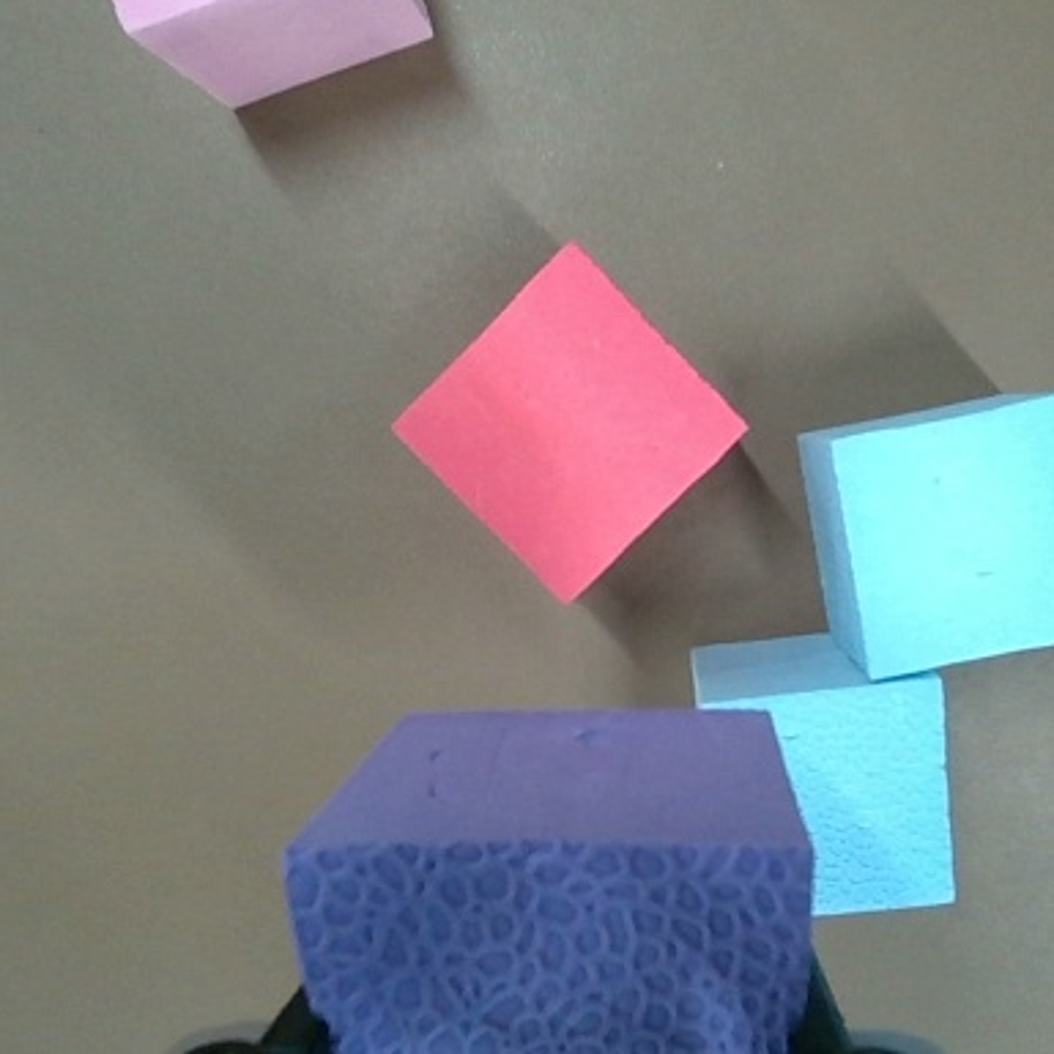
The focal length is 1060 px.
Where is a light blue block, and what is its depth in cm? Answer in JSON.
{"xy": [956, 513], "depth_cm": 25.3}
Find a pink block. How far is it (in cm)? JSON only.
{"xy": [568, 425], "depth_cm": 25.1}
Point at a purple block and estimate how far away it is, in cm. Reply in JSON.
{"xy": [551, 910], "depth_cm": 12.4}
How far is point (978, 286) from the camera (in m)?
0.301
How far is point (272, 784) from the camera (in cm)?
32.9
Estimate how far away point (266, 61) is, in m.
0.273
